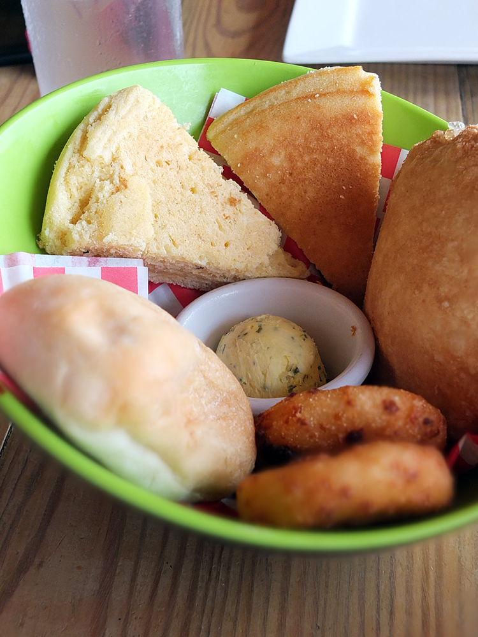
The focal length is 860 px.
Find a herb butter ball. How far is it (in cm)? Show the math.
Pixel: (271, 357)
Endpoints: (221, 339), (325, 376)
Span in the image = sqrt((325 - 221)^2 + (376 - 339)^2) = 110 px
True span ≈ 4.0 cm
Depth = focal length * true span / span in the image = 860 * 4.0 / 110 = 31.3 cm
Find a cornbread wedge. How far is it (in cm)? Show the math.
Pixel: (157, 200)
Endpoints: (65, 149), (304, 277)
Span in the image = sqrt((304 - 65)^2 + (277 - 149)^2) = 271 px
True span ≈ 10.5 cm
Depth = focal length * true span / span in the image = 860 * 10.5 / 271 = 33.3 cm
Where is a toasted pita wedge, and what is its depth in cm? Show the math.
Pixel: (314, 165)
Endpoints: (287, 81), (358, 303)
Span in the image = sqrt((358 - 287)^2 + (303 - 81)^2) = 233 px
True span ≈ 9.2 cm
Depth = focal length * true span / span in the image = 860 * 9.2 / 233 = 34.0 cm
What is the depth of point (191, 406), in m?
0.240
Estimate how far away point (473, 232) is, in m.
0.264
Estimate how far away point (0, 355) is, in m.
0.234
